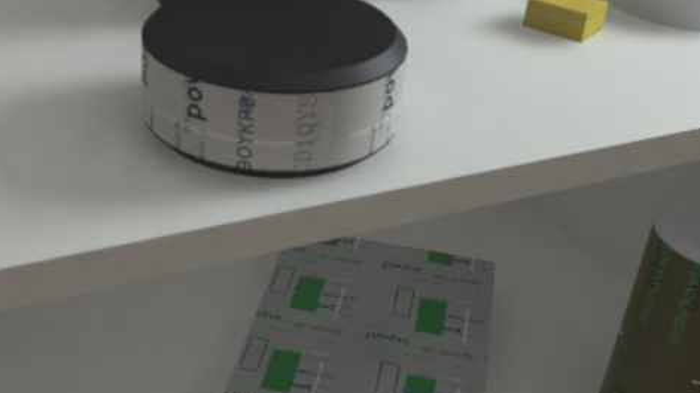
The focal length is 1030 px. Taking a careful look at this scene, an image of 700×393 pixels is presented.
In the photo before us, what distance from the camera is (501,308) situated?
0.647m

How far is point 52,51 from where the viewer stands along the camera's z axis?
0.383 meters

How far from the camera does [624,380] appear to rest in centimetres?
54.4

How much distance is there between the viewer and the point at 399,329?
585 mm

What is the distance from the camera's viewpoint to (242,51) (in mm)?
309

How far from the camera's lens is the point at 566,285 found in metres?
0.678

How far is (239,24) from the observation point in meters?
0.327

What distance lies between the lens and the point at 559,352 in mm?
616
